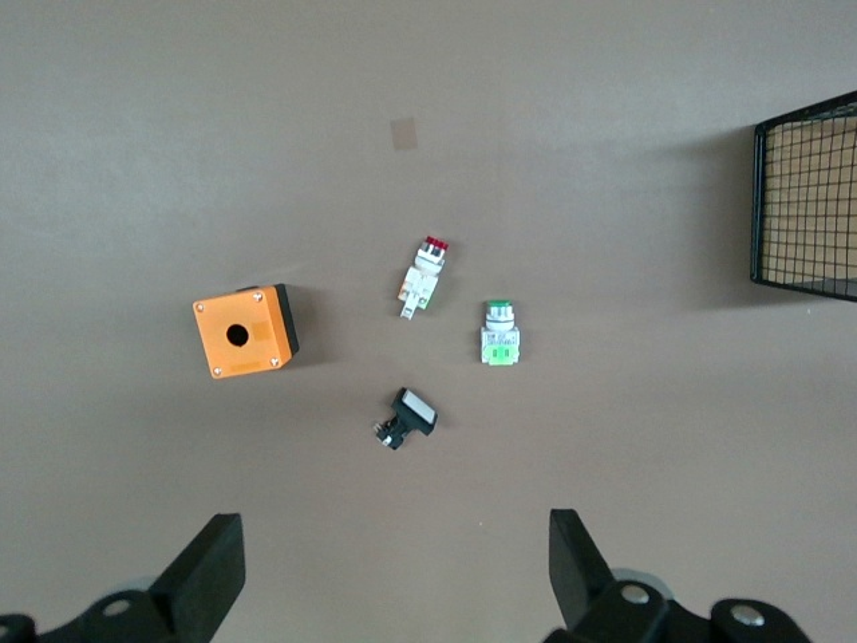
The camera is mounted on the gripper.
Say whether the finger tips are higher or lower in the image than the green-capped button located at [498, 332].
lower
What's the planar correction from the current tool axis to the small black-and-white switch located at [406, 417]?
left 0.018 m, then down 0.064 m
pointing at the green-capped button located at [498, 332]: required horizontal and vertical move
right 0.076 m, then up 0.025 m
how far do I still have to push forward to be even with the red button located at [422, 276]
0.358 m
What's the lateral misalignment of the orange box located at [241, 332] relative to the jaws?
left 0.176 m
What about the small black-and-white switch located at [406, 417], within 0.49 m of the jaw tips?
yes
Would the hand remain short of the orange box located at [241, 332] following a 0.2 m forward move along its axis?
yes
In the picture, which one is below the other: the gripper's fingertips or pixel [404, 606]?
pixel [404, 606]
